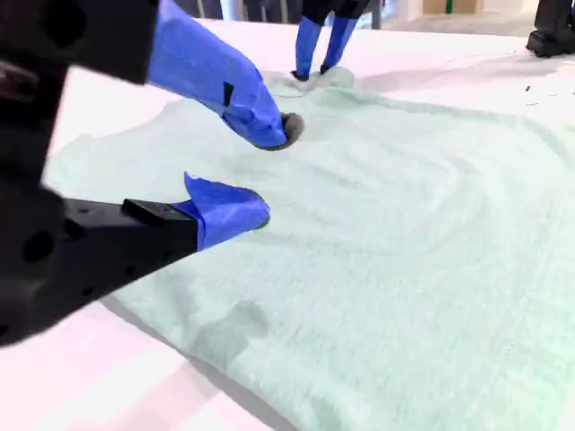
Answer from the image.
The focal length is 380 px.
Let me know the depth of point (227, 415). No need to be exact. Answer: approx. 116 mm
Find the distance between point (130, 416) and the camera. No need to be exact. Answer: approx. 118 mm
What depth does the camera see point (39, 414) at? No need to be exact. Answer: approx. 120 mm
